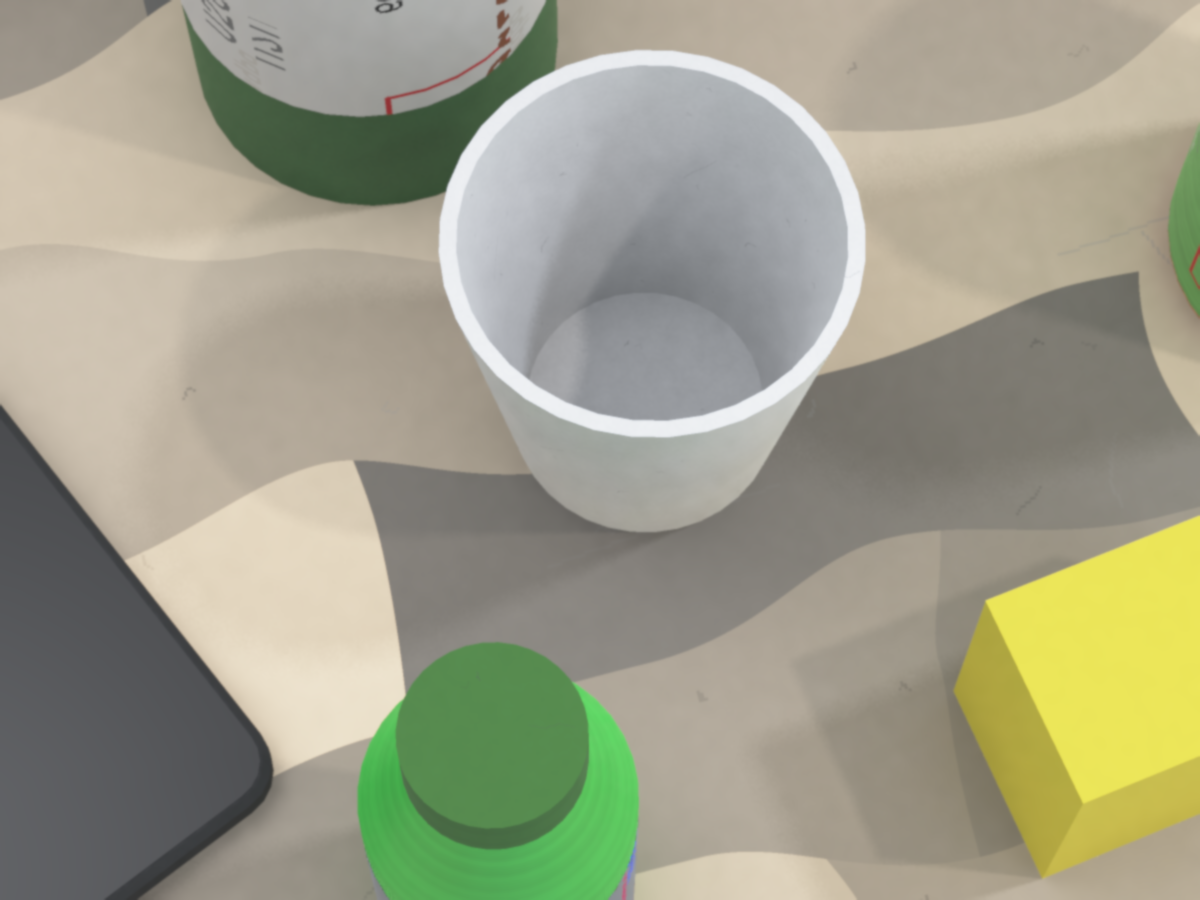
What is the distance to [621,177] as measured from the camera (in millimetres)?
617

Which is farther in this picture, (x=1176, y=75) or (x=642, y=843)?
(x=1176, y=75)

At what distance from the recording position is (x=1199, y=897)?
61.2cm

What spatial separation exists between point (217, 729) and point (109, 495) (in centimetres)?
5.7

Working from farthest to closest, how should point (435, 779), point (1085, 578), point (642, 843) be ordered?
1. point (642, 843)
2. point (1085, 578)
3. point (435, 779)

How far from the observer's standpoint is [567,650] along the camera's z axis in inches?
24.79

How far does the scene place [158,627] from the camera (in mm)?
622

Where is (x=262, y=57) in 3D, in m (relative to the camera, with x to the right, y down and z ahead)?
(-0.064, -0.075, 0.614)

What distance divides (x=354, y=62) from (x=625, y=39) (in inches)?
3.53

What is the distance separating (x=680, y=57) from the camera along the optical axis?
1.928 ft

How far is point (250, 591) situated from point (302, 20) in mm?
115

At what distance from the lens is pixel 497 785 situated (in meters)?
0.497

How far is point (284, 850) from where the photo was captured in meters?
0.615

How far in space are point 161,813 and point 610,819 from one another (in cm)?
12.0

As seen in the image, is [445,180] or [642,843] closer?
[642,843]

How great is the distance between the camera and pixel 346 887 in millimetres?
612

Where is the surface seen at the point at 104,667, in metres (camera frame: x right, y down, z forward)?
(-0.095, 0.042, 0.619)
